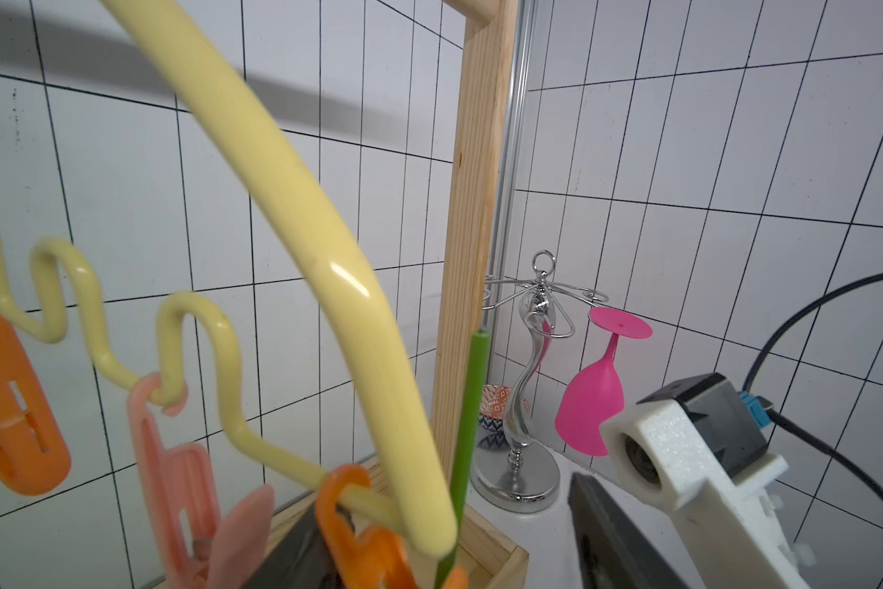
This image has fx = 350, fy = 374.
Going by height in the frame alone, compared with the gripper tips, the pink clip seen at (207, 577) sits lower.
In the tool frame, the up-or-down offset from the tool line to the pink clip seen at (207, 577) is 23 millimeters down.
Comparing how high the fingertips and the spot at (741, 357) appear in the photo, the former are lower.
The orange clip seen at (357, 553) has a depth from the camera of 65 millimeters.
